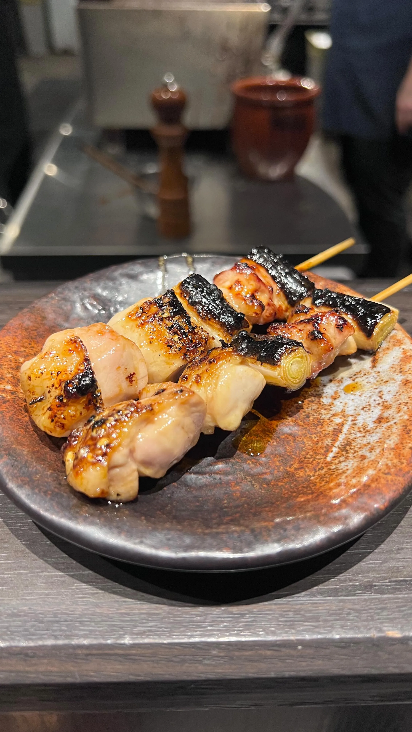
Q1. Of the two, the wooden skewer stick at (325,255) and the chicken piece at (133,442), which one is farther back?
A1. wooden skewer stick

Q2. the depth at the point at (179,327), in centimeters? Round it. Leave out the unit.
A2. 28

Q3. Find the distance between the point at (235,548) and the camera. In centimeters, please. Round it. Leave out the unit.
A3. 21

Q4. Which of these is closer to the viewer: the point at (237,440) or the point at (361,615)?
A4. point at (361,615)

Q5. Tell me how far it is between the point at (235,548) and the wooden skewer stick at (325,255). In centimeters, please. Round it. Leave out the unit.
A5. 17

